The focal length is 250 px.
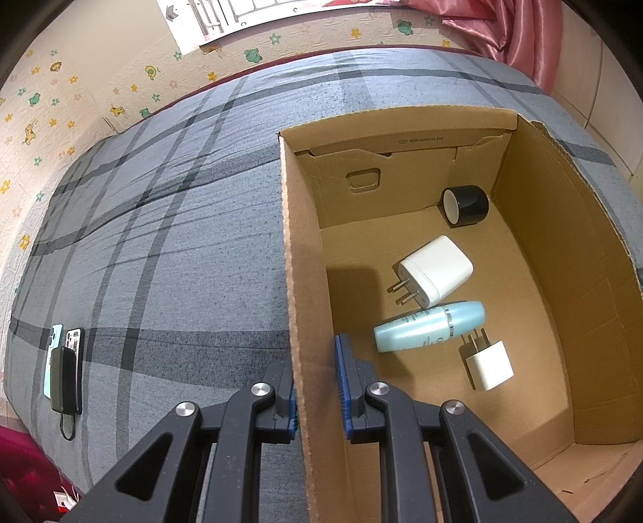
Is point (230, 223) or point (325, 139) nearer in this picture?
point (325, 139)

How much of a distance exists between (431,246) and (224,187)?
290 mm

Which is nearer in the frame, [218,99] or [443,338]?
[443,338]

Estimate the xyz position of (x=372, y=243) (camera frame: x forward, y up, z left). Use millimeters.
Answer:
(225, 32, -51)

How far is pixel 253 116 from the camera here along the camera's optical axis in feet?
1.38

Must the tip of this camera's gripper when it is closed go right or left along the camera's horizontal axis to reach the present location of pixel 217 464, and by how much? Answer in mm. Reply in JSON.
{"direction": "left", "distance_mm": 25}

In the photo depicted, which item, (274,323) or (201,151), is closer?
(274,323)

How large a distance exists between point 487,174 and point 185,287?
34.8 cm

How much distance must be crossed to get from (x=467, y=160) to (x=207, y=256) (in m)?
0.29

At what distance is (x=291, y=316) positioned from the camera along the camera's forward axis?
9.2cm

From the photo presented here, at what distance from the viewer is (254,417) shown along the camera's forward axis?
6.8 centimetres

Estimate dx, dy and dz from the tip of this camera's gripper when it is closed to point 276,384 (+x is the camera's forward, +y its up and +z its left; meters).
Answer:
(-0.048, -0.004, 0.014)

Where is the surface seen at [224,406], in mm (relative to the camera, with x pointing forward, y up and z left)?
(73, -45, 32)

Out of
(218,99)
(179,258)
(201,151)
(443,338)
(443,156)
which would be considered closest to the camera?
(443,338)

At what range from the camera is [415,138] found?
161 millimetres

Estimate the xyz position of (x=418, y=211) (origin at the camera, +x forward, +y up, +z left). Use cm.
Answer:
(23.1, 6.9, -10.4)

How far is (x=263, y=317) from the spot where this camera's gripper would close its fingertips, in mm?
99

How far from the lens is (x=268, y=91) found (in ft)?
1.53

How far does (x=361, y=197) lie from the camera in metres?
0.21

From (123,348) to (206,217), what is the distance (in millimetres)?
206

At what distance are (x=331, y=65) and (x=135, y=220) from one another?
59.8cm

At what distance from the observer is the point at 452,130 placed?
0.15 metres

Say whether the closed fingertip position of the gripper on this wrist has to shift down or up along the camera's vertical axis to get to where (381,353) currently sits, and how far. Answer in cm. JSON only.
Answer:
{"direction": "down", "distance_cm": 2.3}

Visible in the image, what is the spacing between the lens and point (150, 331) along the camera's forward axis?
9.23 inches

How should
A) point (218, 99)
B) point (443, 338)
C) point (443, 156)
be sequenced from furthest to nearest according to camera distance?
point (218, 99) > point (443, 156) > point (443, 338)

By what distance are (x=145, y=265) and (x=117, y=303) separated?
0.07 metres

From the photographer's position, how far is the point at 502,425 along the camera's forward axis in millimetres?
130
